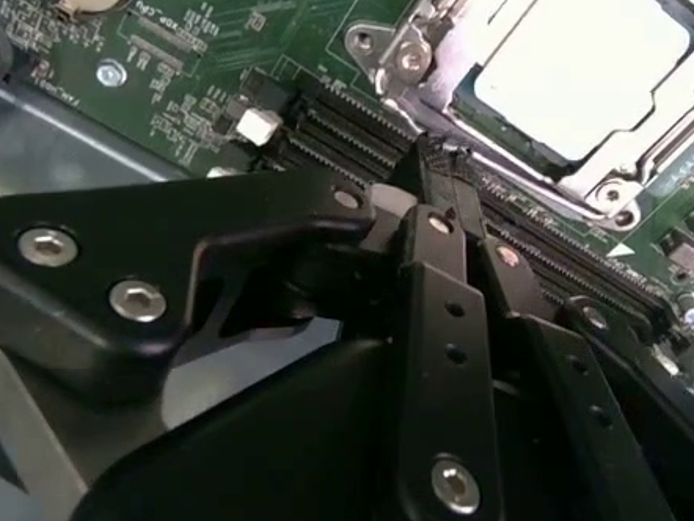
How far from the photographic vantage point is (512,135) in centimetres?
16.8

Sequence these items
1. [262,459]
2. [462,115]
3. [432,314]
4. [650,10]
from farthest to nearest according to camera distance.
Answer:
[462,115]
[650,10]
[432,314]
[262,459]

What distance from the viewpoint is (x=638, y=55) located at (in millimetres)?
146

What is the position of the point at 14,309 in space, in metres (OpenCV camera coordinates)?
(-0.035, 0.005, 0.068)

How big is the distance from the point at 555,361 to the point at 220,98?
4.76 inches

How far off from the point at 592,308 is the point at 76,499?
92 millimetres

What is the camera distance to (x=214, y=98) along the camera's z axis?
0.173 meters

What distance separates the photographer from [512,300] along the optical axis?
10.8 cm

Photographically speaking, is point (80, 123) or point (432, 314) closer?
point (432, 314)

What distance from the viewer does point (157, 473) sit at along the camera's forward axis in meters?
0.061

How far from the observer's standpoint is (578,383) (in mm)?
87

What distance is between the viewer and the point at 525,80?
153mm

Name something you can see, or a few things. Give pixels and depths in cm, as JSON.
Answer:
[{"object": "cpu cover", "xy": [434, 14], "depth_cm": 14.7}]

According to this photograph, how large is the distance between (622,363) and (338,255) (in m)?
0.052

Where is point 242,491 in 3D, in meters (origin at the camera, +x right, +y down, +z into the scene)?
(-0.010, 0.022, 0.062)

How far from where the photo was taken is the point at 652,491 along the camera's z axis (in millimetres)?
73

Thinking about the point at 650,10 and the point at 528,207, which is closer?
the point at 650,10

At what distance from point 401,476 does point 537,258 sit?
0.466 feet
